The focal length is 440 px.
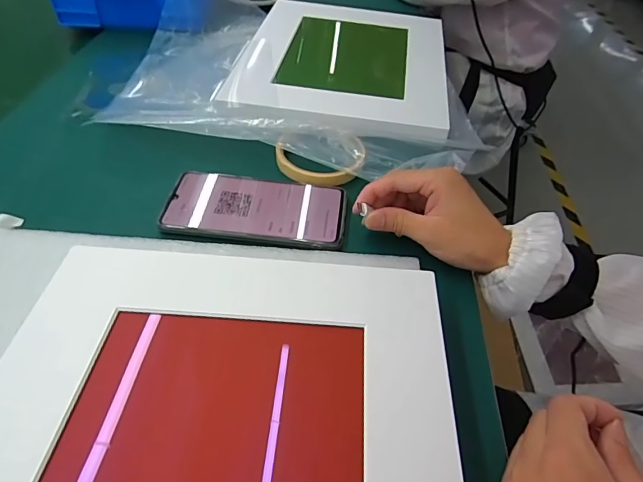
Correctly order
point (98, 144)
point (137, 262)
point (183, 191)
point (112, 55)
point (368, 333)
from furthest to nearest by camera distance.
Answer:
point (112, 55), point (98, 144), point (183, 191), point (137, 262), point (368, 333)

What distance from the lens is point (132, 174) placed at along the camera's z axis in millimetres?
431

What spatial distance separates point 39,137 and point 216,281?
297mm

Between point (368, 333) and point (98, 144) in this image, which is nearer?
point (368, 333)

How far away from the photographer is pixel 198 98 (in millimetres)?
492

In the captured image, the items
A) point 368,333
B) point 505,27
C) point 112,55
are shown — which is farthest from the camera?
point 505,27

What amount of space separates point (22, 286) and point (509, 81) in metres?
0.934

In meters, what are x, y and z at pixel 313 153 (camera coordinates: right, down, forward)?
(-0.007, -0.081, 0.404)

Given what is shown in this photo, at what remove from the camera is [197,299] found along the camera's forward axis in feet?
0.924

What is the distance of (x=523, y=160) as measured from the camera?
5.877ft

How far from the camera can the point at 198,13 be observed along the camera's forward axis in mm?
594

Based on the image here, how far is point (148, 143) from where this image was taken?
0.438 metres

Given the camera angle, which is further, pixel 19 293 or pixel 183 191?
pixel 183 191

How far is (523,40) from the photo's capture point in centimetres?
85.6

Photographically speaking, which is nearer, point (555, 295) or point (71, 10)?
point (555, 295)

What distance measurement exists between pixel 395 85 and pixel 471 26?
178 millimetres

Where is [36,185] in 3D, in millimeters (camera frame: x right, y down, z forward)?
(-266, -52, 427)

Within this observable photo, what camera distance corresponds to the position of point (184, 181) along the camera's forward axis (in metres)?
0.392

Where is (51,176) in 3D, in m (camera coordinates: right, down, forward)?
(-0.257, -0.062, 0.435)

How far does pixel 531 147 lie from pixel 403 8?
1.243 meters

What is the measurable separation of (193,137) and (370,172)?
173mm

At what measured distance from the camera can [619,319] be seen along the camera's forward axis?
0.311 m

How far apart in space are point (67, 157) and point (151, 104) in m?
0.098
